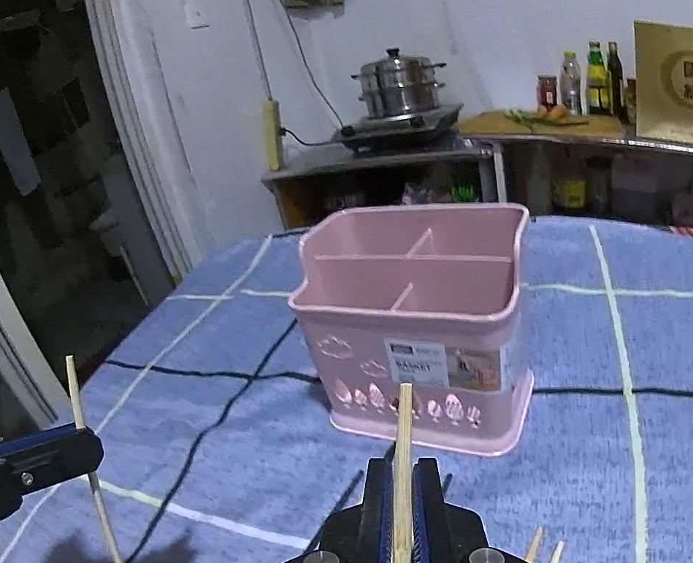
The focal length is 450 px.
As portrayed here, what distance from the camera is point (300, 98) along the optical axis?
1583 mm

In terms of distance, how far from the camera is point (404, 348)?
10.43 inches

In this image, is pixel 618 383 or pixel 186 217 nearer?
pixel 618 383

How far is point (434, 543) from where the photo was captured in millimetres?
76

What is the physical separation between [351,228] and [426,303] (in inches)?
3.68

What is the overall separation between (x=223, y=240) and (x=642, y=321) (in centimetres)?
121.8

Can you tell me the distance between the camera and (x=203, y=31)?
3.896 feet

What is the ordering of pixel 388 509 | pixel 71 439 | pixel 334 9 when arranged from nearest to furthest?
pixel 388 509
pixel 71 439
pixel 334 9

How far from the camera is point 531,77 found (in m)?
1.357

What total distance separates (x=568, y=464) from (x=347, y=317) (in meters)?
0.170

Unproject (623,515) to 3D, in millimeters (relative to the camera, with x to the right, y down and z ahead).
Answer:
(161, 132, 198)

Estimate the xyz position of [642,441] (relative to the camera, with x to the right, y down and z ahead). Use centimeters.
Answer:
(19.7, 10.0, 23.7)

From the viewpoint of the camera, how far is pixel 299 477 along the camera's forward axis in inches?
11.70

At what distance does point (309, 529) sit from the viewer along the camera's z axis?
255mm

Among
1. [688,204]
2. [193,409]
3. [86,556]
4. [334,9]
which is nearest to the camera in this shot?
[86,556]

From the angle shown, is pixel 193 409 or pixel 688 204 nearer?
pixel 193 409

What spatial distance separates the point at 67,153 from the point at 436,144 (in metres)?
2.822

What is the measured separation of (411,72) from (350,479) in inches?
50.16

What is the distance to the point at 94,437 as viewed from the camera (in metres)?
0.162

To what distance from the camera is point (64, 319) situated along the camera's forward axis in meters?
2.854

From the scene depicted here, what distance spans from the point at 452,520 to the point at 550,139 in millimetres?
1130

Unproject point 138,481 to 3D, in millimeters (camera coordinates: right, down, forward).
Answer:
(-184, 161, 328)

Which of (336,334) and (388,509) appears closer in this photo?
(388,509)
